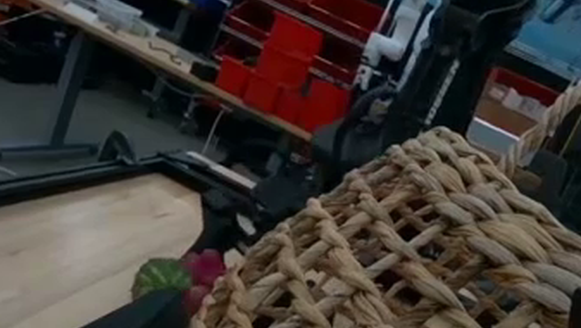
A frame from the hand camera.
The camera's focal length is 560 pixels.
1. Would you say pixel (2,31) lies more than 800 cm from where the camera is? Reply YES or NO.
NO
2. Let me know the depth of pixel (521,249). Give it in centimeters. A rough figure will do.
17 cm
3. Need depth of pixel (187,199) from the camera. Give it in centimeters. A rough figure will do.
77 cm
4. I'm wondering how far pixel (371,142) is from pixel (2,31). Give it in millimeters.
4131 mm
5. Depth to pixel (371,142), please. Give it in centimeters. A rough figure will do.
52 cm
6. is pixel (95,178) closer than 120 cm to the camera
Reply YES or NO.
YES
